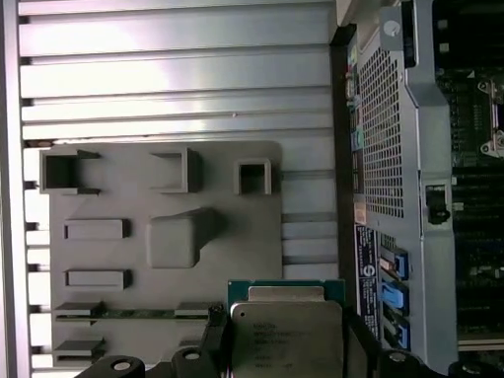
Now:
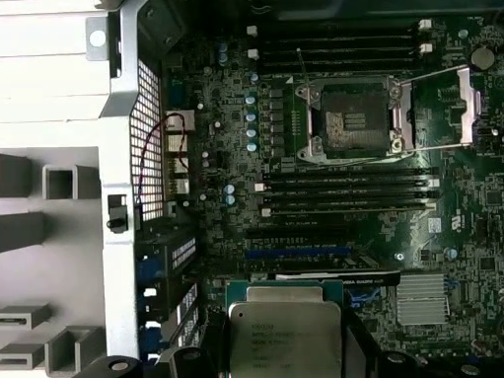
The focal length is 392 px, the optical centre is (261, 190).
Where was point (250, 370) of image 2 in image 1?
moved
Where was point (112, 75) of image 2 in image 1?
[406, 65]
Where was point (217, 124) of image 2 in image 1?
hidden
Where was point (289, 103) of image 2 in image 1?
[471, 97]
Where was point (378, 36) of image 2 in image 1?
out of view
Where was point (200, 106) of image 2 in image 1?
hidden
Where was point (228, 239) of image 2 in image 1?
hidden
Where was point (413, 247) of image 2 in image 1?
out of view
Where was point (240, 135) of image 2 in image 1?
hidden
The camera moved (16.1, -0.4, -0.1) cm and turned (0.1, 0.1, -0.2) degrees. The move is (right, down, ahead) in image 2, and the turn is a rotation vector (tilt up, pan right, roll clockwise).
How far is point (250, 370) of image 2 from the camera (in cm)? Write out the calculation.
Same point in image 1: it moved, so can't triangulate
Depth by eye ≈ 14.8 cm
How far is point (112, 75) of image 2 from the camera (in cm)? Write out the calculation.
Same point in image 1: (406, 65)
Lens distortion: small
Without the rotation = (406, 65) rotated by (-0.1, -0.1, 0.2) degrees = (406, 66)
Disparity in x = 406 − 112 = 294 px
Pixels from centre = 406 − 261 = 145 px
Depth = (focal length × move right − pixels from centre × move ahead) / disparity = (392 × 16.1 − 145 × (-0.1)) / 294 = (6311.2 − (-14.5)) / 294 = 6325.7 / 294 = 21.5 cm
